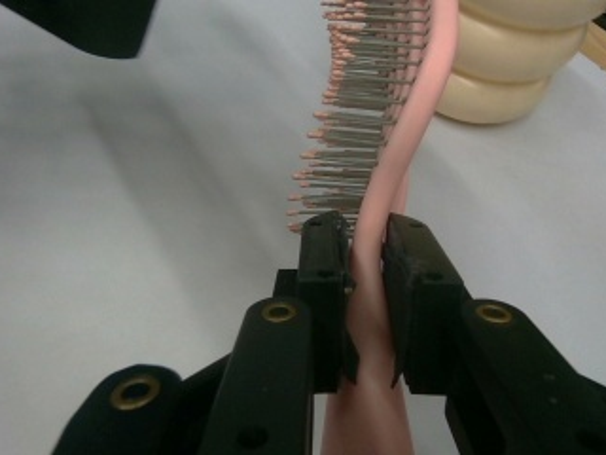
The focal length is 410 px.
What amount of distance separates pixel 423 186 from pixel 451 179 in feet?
0.064

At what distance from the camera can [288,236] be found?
201 millimetres

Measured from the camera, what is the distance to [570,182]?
0.779 ft

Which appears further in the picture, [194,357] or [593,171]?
[593,171]

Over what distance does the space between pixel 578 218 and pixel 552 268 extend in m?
0.042

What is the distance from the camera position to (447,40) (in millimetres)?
84

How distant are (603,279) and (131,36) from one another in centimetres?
23.4

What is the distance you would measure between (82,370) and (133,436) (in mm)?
130

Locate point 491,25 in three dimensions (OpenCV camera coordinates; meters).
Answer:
(0.094, -0.100, 0.199)

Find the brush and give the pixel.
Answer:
[375,143]

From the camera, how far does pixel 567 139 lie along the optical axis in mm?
257

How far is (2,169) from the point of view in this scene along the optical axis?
20.6 centimetres

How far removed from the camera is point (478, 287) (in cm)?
19.6

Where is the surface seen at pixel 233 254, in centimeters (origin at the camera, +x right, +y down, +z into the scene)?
(-3.2, 1.3, 19.3)

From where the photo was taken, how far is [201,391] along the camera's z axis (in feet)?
0.215

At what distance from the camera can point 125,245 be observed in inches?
7.52

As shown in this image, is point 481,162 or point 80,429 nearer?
point 80,429

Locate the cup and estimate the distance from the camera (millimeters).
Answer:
[516, 57], 206 millimeters

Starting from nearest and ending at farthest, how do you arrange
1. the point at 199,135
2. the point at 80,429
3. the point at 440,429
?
the point at 80,429
the point at 440,429
the point at 199,135
